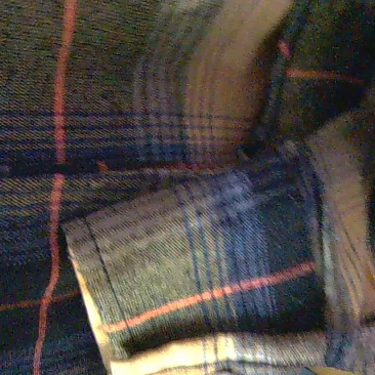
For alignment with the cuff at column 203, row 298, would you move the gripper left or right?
right

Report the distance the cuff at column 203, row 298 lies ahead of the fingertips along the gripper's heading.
~13mm

